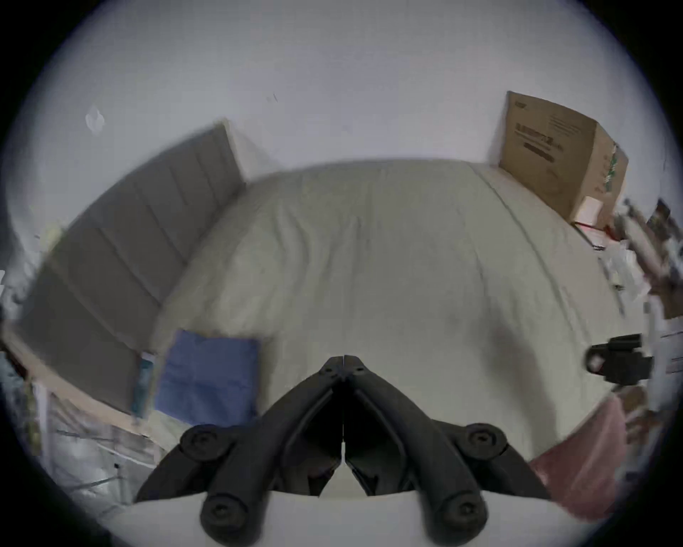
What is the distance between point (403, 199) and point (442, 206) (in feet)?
0.422

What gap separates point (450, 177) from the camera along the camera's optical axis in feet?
2.381

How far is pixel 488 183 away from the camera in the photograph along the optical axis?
68.1 centimetres

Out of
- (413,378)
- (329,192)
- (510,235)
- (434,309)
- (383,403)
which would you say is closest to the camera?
(383,403)

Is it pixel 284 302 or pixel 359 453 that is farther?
pixel 284 302

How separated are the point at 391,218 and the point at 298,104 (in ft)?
2.472

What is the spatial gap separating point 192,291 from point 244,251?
0.185 meters

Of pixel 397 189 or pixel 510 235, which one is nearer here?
pixel 510 235

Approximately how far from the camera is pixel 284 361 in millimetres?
307

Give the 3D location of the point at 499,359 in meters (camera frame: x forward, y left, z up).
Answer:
(0.246, -0.258, -0.140)

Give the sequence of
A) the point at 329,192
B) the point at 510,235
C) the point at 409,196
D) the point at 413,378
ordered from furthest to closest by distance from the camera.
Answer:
the point at 329,192 > the point at 409,196 > the point at 510,235 > the point at 413,378

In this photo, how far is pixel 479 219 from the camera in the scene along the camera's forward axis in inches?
19.63

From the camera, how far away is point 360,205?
0.604m

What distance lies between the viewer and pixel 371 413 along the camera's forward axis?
65mm

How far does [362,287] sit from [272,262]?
0.765ft

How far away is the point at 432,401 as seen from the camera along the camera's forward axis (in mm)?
233

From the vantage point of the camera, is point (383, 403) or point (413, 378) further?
point (413, 378)

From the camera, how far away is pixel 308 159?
93.9 cm

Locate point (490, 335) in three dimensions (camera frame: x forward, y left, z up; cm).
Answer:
(27.8, -25.6, -10.6)

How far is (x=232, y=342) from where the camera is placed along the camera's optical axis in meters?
0.296

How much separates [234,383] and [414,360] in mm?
277

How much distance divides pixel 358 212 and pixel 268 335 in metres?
0.418

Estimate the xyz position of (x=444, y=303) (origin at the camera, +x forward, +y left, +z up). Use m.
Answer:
(0.338, -0.188, -0.053)
